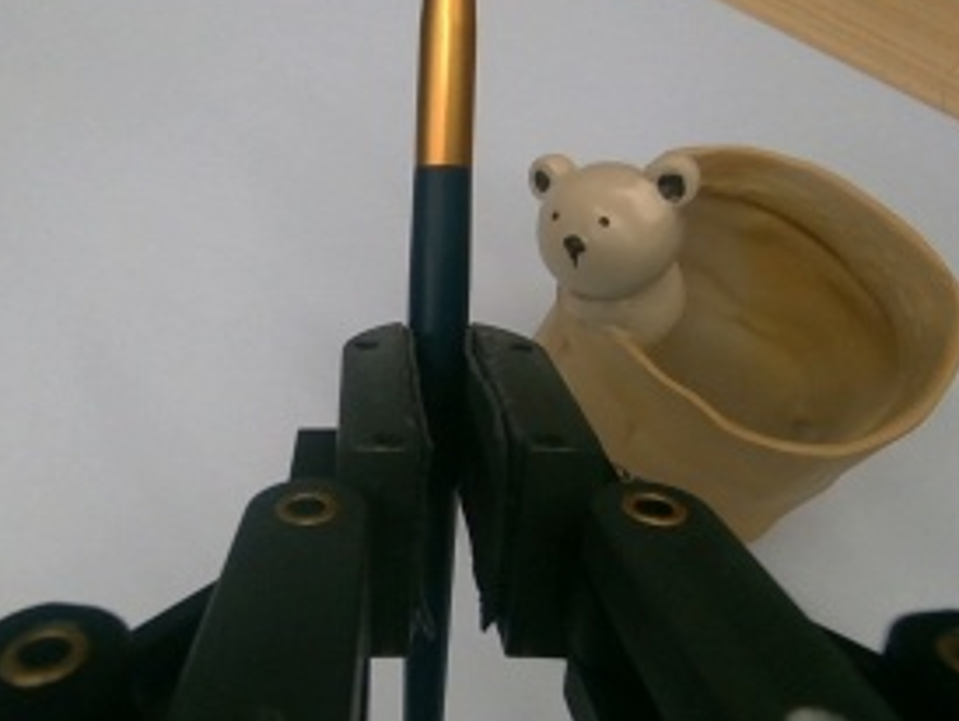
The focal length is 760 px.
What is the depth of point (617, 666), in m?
0.064
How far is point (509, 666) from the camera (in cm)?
20.1
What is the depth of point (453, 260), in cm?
8.6
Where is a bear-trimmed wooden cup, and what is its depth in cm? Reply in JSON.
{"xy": [806, 351], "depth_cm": 20.1}
